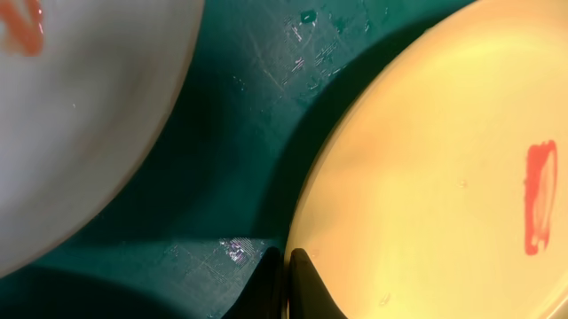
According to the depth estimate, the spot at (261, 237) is 10.7 centimeters from the camera.
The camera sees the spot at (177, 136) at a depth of 9.1 centimeters.
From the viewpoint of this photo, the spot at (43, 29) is 6.9 centimeters away.
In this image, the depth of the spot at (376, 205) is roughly 10.7 centimeters.
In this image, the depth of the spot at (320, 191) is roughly 10.0 centimeters.
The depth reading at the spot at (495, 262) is 13.1 centimeters.
